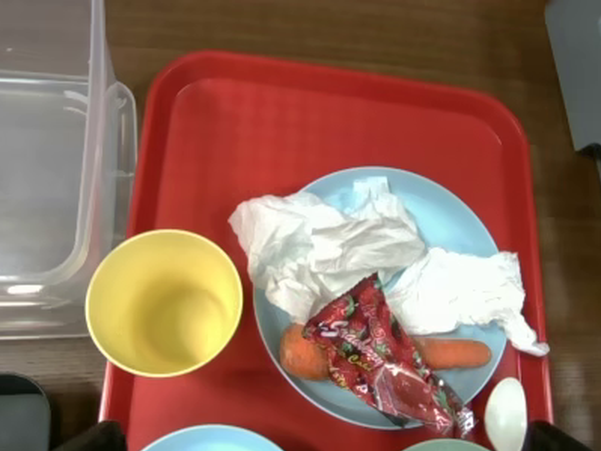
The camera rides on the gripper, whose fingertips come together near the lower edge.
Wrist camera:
> How far forward is the red tray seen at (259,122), measured from the fingertips along where the gripper points? Use cm. Return JSON.
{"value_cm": 31.7}
> How far forward is the red shiny wrapper, measured from the fingertips along where the gripper points? Use cm. Return JSON.
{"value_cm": 17.7}
> How far forward is the white napkin seen at (317,246), measured from the fingertips along where the gripper points? Use cm. Return JSON.
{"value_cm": 21.3}
> How far forward is the large pale blue plate seen at (454,231), measured from the fingertips along where the gripper points? Use cm. Return JSON.
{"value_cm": 27.5}
> In order to align with the large pale blue plate seen at (454,231), should the arm translate left or right? Return JSON.
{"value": "right"}
> Tell me how to nudge the arm so it's aiming right at the red tray. Use cm. Return JSON. Use signs: + is left and down.
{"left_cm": 5.4, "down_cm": -1.1}
> Is the gripper to the left of the red shiny wrapper in the image? Return JSON.
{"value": true}
